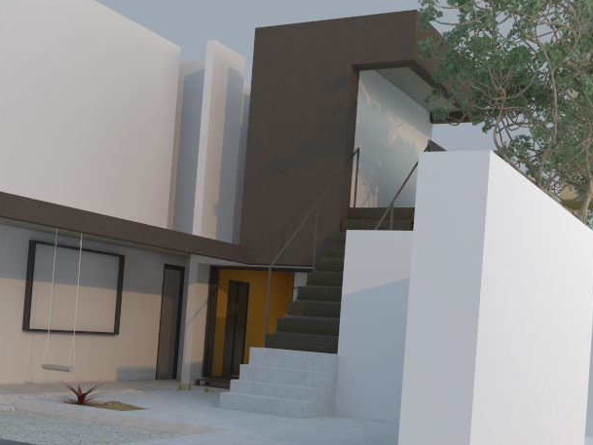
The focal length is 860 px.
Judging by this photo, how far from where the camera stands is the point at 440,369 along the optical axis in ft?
18.0

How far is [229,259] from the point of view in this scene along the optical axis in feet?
43.2

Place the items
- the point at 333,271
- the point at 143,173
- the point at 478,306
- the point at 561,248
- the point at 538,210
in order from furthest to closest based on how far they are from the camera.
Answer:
the point at 143,173
the point at 333,271
the point at 561,248
the point at 538,210
the point at 478,306

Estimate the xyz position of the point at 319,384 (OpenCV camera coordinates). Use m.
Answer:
(0.27, 1.89, 9.94)

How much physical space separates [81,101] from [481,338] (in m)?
9.24

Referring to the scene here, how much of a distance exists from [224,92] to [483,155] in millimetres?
10009

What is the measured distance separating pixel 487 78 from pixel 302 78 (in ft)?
11.0

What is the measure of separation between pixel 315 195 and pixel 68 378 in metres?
4.66

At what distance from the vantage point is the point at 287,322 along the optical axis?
1114 centimetres

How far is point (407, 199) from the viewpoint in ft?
50.2

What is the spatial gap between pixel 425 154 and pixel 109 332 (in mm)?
8908

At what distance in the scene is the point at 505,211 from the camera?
593 cm

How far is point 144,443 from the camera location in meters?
6.78

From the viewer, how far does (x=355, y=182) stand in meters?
13.4

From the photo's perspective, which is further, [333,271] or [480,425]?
[333,271]

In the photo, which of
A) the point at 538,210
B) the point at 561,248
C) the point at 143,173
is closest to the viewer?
the point at 538,210

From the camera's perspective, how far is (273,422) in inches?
353

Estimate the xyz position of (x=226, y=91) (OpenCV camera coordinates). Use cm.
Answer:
(-121, -225, 1518)

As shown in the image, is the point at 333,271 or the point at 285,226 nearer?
the point at 333,271

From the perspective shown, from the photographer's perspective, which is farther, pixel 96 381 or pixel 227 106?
pixel 227 106

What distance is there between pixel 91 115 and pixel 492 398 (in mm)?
9275

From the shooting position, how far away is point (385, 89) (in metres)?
14.4

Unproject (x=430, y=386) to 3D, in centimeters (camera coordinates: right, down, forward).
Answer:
(88, 106, 552)
